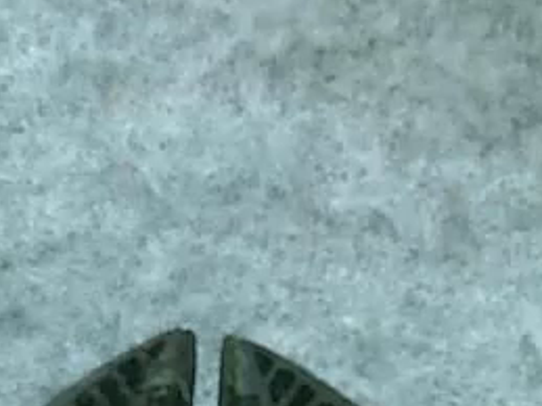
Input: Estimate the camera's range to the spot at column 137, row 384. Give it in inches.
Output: 4.5
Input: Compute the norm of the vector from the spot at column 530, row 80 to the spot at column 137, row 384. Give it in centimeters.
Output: 7.3
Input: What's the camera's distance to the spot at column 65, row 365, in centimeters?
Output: 14.0
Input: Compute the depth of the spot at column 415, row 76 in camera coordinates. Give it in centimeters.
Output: 14.2
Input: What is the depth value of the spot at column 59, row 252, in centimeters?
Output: 14.2
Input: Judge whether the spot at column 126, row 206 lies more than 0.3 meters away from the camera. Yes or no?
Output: No.
